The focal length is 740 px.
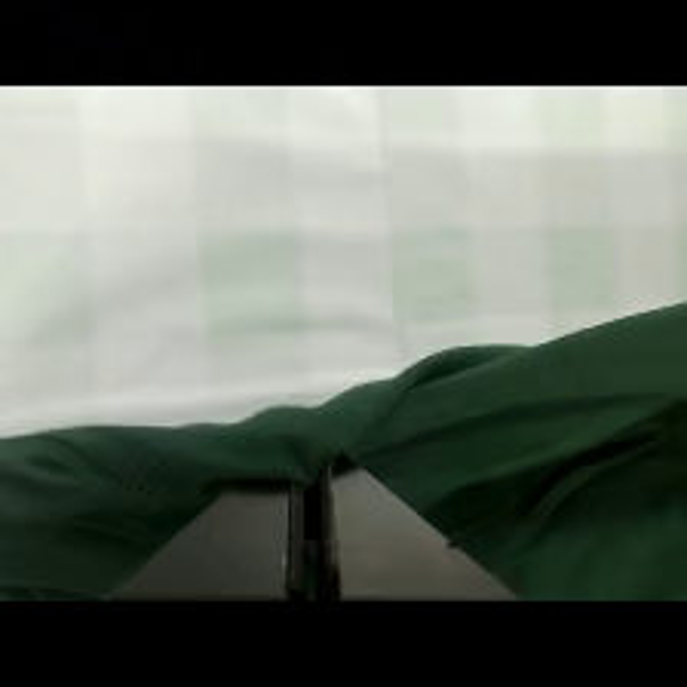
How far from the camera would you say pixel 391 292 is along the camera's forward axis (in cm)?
29.8

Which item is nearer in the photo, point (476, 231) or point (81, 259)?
point (81, 259)

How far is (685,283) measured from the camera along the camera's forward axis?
35.6 cm

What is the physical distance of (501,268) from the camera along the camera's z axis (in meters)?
0.317

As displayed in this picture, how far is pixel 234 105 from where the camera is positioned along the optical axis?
27.6 centimetres

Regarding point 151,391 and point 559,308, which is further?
point 559,308

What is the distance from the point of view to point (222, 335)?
10.68 inches

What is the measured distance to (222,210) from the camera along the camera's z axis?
0.273 meters

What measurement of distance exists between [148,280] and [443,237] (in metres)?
0.123

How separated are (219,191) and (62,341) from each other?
0.078 m

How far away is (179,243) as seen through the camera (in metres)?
0.267

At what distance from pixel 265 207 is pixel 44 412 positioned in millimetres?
109

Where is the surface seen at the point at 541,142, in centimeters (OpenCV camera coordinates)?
(9.8, -9.5, 32.7)

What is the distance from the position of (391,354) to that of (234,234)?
78 millimetres

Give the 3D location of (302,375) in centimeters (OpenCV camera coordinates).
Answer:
(-0.7, 0.8, 28.2)

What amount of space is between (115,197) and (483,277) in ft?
0.503

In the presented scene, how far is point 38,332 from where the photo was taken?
0.248 m

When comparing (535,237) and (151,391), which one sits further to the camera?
(535,237)

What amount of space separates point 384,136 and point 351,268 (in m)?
0.057

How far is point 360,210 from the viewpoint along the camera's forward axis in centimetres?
29.4

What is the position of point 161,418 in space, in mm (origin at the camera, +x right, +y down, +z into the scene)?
(-57, 22, 262)
